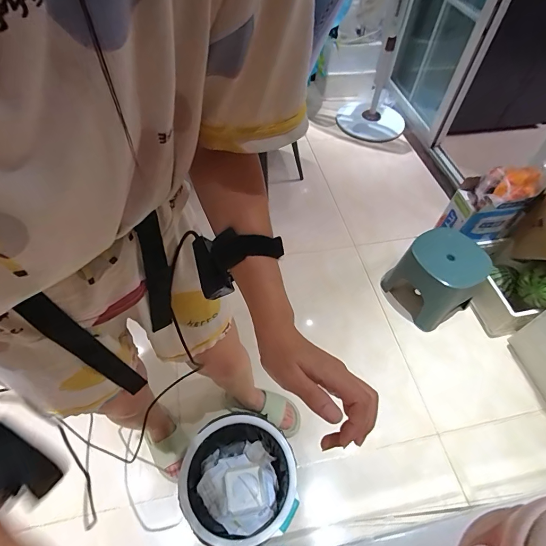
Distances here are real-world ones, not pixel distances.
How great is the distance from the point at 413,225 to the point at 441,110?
902 mm

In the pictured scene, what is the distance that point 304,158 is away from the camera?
1926 mm

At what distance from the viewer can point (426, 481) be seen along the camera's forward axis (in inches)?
42.35

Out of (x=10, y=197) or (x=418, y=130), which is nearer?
(x=10, y=197)

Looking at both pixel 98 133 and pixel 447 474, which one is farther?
pixel 447 474

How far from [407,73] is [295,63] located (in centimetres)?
240.3

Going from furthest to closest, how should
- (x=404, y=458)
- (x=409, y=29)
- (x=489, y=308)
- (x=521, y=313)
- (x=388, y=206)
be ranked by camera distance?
(x=409, y=29), (x=388, y=206), (x=489, y=308), (x=521, y=313), (x=404, y=458)

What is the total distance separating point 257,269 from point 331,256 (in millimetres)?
1342

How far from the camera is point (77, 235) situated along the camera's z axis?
259 millimetres

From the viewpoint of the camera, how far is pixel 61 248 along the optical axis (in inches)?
10.12

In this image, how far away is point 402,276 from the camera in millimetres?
1437

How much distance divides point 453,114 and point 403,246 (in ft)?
3.335

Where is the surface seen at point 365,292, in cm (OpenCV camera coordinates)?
(38.8, 8.2, 149.4)

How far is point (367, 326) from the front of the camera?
1417 mm

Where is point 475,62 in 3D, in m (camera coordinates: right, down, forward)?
(1.005, -1.045, 1.760)

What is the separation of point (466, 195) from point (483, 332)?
537 millimetres

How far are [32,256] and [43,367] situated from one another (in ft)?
0.889

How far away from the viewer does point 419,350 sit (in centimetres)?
134.1

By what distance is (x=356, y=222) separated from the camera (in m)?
1.717

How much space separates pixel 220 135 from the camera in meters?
0.308

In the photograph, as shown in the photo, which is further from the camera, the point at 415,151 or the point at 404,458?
the point at 415,151

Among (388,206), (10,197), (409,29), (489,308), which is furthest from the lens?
(409,29)

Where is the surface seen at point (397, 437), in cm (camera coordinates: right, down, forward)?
(40.9, 54.2, 117.0)
